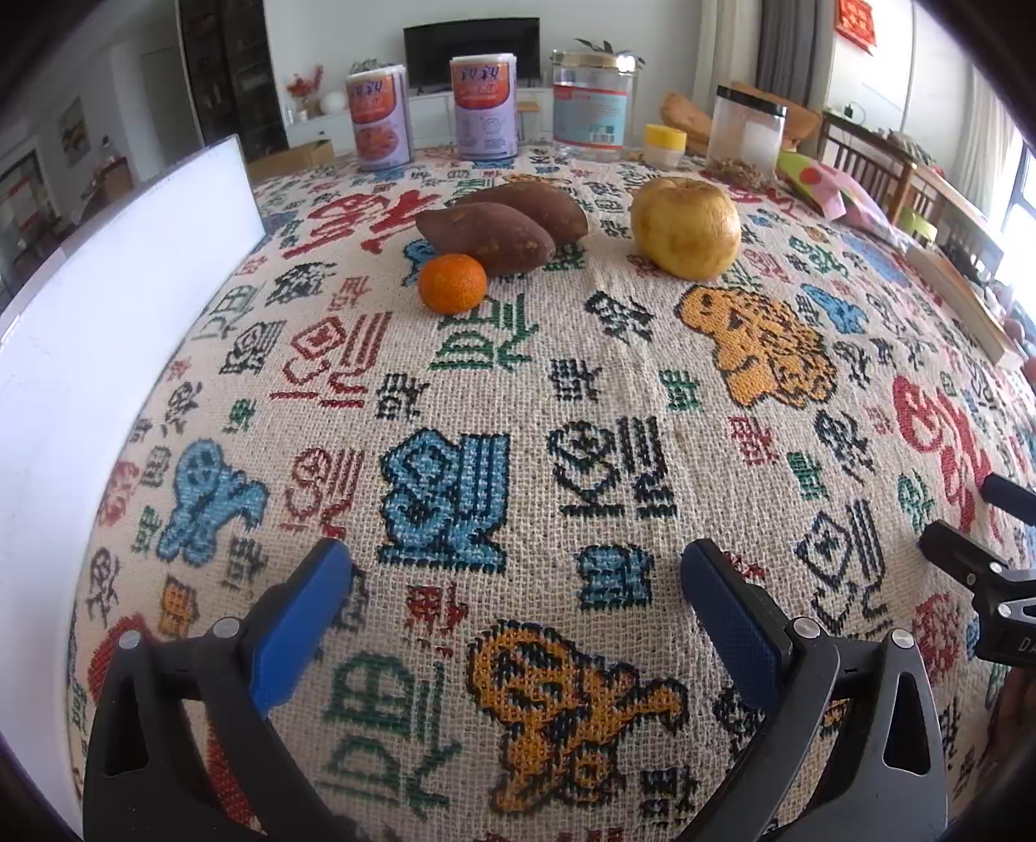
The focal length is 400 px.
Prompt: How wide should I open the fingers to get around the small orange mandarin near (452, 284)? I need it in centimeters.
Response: 3.2 centimeters

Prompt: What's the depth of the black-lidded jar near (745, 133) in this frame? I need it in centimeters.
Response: 28.8 centimeters

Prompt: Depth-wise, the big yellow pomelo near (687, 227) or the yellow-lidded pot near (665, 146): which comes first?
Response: The big yellow pomelo

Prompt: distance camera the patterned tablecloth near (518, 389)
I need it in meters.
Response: 0.151 meters

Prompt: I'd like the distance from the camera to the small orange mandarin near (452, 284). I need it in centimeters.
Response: 16.6 centimeters

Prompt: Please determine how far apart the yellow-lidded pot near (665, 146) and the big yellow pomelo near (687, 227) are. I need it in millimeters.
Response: 259 millimeters

